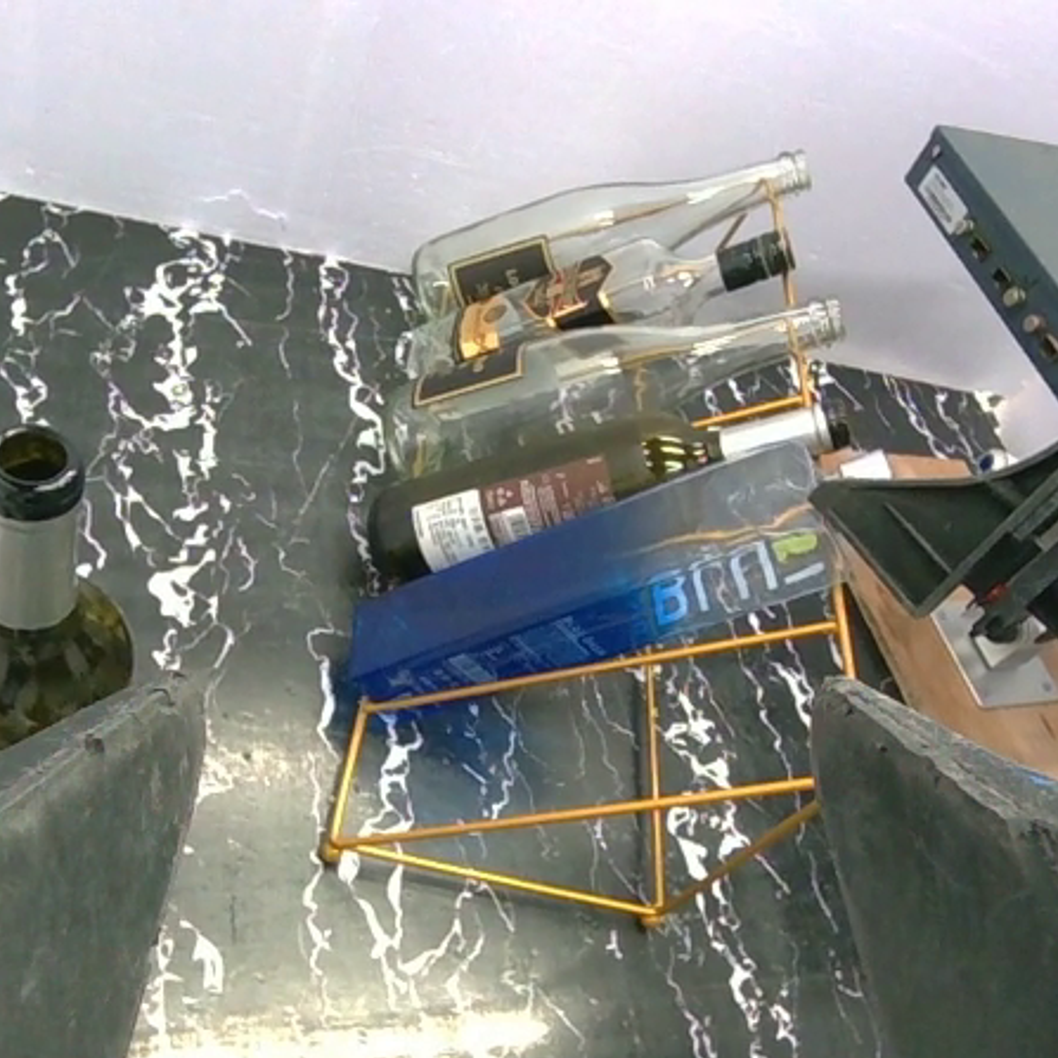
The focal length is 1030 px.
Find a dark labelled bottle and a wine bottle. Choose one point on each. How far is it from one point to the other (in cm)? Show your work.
Dark labelled bottle: at (630, 285), depth ≈ 68.4 cm
Wine bottle: at (569, 226), depth ≈ 75.2 cm
Gap in the image plane ≈ 7.4 cm
Depth gap = 75.2 - 68.4 = 6.8 cm
Straight-line distance = √(gap in the image plane² + depth gap²) = √(7.4² + 6.8²) = 10.0 cm
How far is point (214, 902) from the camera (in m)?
0.519
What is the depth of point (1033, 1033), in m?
0.088
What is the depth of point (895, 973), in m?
0.119
